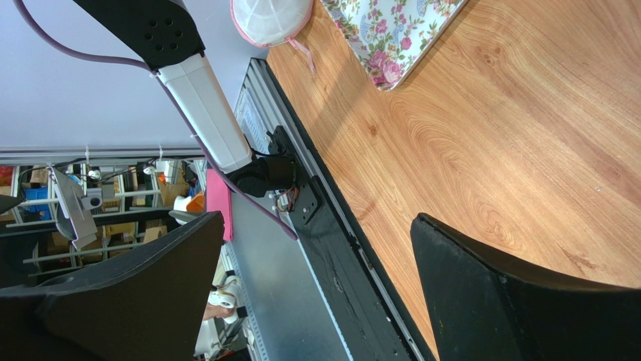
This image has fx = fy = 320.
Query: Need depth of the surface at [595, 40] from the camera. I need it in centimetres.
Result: approximately 24.1 centimetres
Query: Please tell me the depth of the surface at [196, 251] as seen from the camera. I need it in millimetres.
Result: approximately 117 millimetres
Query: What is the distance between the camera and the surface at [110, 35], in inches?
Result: approximately 23.1 inches
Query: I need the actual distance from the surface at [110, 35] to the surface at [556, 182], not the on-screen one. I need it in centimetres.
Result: approximately 71.3 centimetres
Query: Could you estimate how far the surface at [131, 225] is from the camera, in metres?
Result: approximately 4.361 metres
